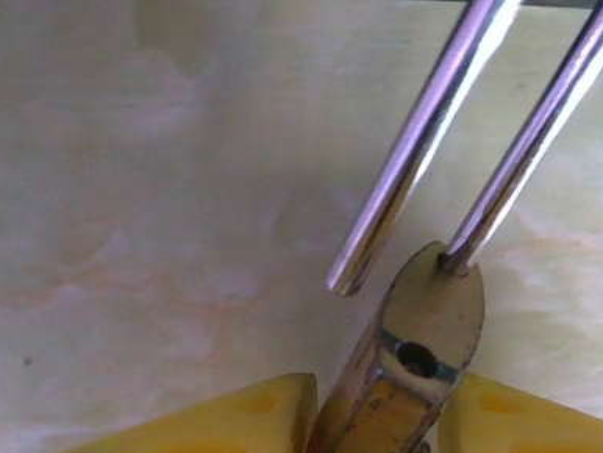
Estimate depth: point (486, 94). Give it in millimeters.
102 mm
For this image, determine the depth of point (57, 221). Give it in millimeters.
106 mm
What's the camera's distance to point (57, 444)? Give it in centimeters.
10.7 cm
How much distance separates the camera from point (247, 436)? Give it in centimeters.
7.4 cm
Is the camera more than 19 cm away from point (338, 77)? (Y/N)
N
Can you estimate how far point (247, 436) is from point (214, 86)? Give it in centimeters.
5.7 cm
